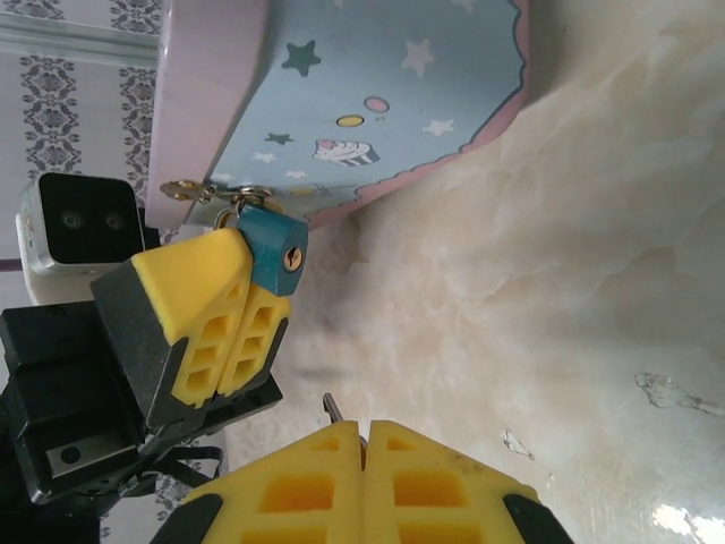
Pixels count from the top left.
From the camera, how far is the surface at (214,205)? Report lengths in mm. 159 mm.
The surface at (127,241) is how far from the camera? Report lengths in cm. 20.9 cm from the camera.
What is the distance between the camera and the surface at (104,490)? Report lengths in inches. About 7.7 in.
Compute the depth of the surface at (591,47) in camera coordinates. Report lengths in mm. About 102 mm from the camera.
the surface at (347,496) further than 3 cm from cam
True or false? true
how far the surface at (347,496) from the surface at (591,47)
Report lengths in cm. Around 10.8 cm, point to point.
